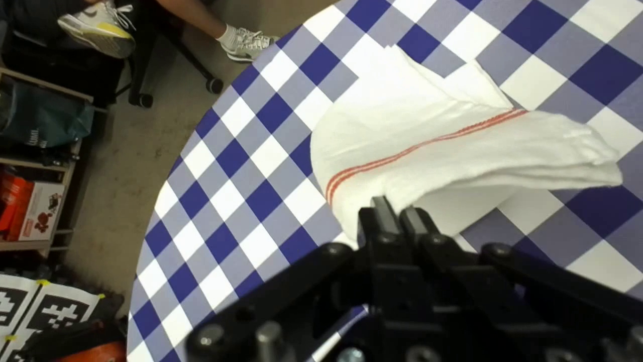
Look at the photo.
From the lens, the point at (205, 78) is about 1.56 meters away.
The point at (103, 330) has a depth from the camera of 1.47 meters.
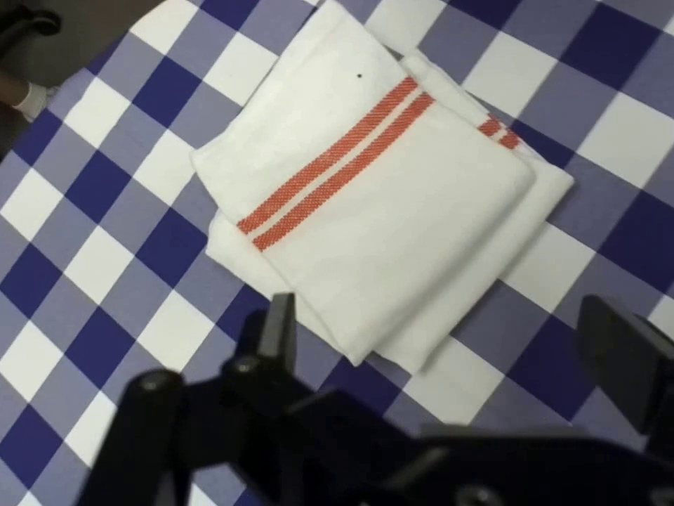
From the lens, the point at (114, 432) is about 0.09 meters away.
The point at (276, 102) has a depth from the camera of 0.36 meters.
